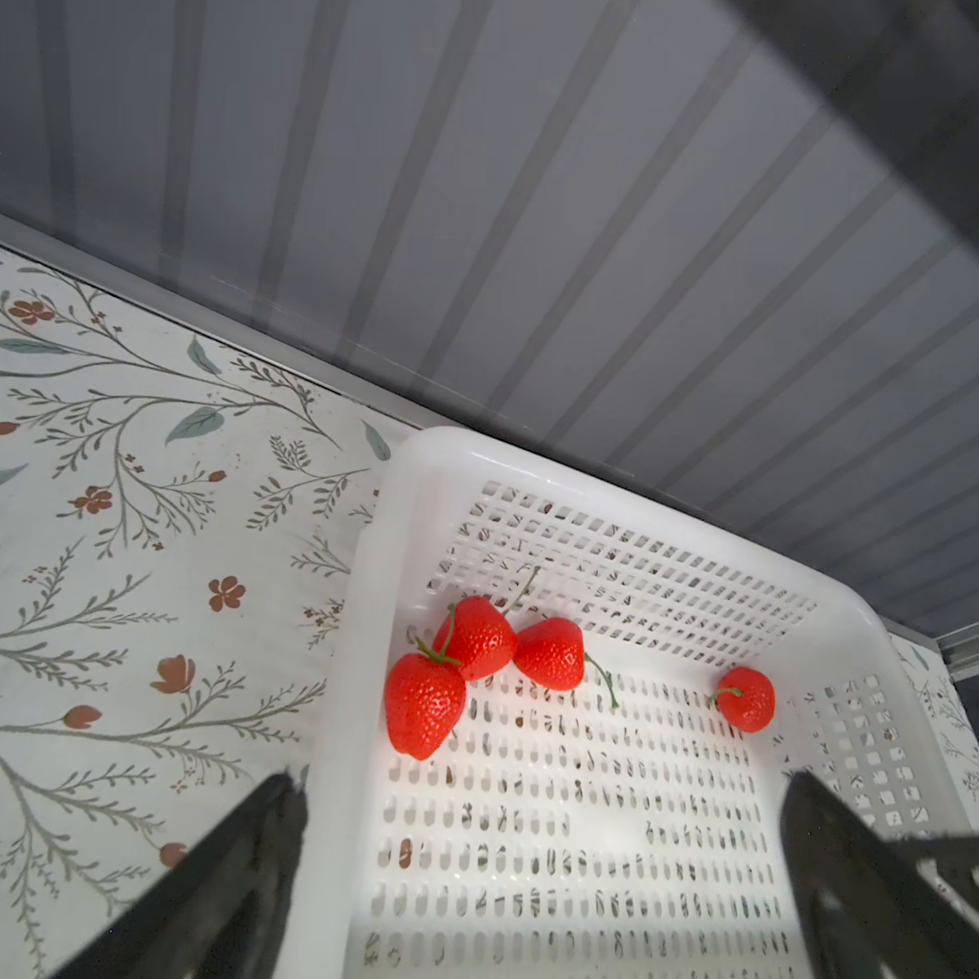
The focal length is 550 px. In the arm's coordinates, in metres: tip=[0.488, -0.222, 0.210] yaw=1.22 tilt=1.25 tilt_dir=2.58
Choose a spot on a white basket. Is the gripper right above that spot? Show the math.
White basket: at (573, 848)
Going straight down, the gripper lands at: (291, 914)
Offset right in the picture ≈ 0.134 m
Offset up in the picture ≈ 0.032 m
Picture right, in the arm's axes = (cos(yaw), sin(yaw)) = (cos(1.22), sin(1.22)) = (0.344, 0.939)
Picture up, in the arm's axes = (-sin(yaw), cos(yaw)) = (-0.939, 0.344)
Move = offset right * picture right + offset up * picture up = 0.134 * (0.344, 0.939) + 0.032 * (-0.939, 0.344) = (0.016, 0.137) m
Goal = tip + move = (0.488, -0.222) + (0.016, 0.137) = (0.504, -0.085) m
Length of the move = sqrt(0.016^2 + 0.137^2) = 0.138 m
Lined up (within 0.02 m)? 0.138 >= 0.02, so no
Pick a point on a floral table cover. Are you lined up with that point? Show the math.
Floral table cover: at (68, 504)
Going straight down, the gripper lands at: (291, 914)
Offset right in the picture ≈ -0.136 m
Offset up in the picture ≈ 0.134 m
Picture right, in the arm's axes = (cos(yaw), sin(yaw)) = (cos(1.22), sin(1.22)) = (0.344, 0.939)
Picture up, in the arm's axes = (-sin(yaw), cos(yaw)) = (-0.939, 0.344)
Move = offset right * picture right + offset up * picture up = -0.136 * (0.344, 0.939) + 0.134 * (-0.939, 0.344) = (-0.173, -0.082) m
Goal = tip + move = (0.488, -0.222) + (-0.173, -0.082) = (0.315, -0.304) m
Length of the move = sqrt((-0.173)^2 + (-0.082)^2) = 0.191 m
Lined up (within 0.02 m)? 0.191 >= 0.02, so no
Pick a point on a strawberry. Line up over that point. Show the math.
Strawberry: at (747, 698)
Going straight down, the gripper lands at: (291, 914)
Offset right in the picture ≈ 0.263 m
Offset up in the picture ≈ 0.122 m
Picture right, in the arm's axes = (cos(yaw), sin(yaw)) = (cos(1.22), sin(1.22)) = (0.344, 0.939)
Picture up, in the arm's axes = (-sin(yaw), cos(yaw)) = (-0.939, 0.344)
Move = offset right * picture right + offset up * picture up = 0.263 * (0.344, 0.939) + 0.122 * (-0.939, 0.344) = (-0.024, 0.289) m
Goal = tip + move = (0.488, -0.222) + (-0.024, 0.289) = (0.464, 0.067) m
Length of the move = sqrt((-0.024)^2 + 0.289^2) = 0.290 m
Lined up before the move (within 0.02 m)? 0.290 >= 0.02, so no
